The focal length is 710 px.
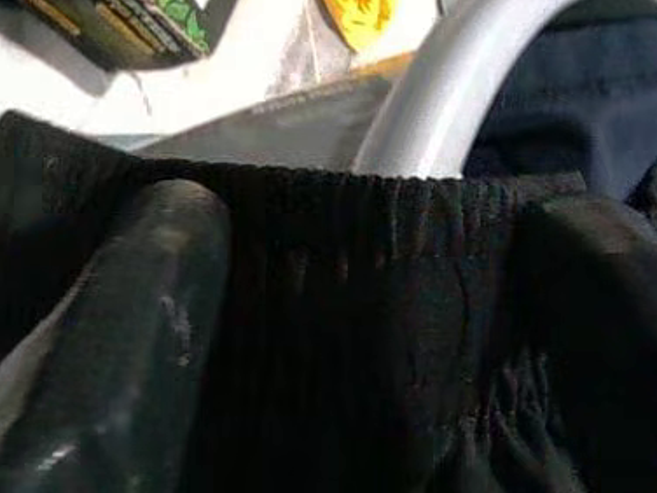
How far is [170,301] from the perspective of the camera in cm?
7.0

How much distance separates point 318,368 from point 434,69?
64 millimetres

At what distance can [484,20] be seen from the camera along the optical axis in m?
0.143

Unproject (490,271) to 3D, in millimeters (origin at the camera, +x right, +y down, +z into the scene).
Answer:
(23, 4, 100)

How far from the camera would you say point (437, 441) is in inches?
4.00

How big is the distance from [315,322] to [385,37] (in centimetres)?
104.5

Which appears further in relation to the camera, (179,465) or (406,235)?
(406,235)

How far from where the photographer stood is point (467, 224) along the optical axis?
9.9 centimetres

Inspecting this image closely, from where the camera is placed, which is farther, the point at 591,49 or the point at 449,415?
the point at 591,49

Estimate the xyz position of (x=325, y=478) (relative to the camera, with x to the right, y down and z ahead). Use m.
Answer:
(0.000, 0.032, 0.101)

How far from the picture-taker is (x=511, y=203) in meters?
0.101

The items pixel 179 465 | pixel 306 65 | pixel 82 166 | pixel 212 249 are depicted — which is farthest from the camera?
pixel 306 65

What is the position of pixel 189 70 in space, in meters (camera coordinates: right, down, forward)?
(-0.167, -0.211, 0.830)

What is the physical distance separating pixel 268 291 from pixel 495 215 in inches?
1.35

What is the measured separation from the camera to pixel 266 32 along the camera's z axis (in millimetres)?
914

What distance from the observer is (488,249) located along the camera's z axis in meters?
0.100

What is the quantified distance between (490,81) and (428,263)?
5.8cm

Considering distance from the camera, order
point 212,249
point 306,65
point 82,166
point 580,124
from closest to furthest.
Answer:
point 212,249 < point 82,166 < point 580,124 < point 306,65

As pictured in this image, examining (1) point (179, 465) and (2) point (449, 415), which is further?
(2) point (449, 415)

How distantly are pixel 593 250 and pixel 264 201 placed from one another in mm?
46

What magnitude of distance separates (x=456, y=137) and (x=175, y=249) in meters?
0.065

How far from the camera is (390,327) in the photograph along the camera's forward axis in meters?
0.097

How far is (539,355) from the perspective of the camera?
10.3 centimetres
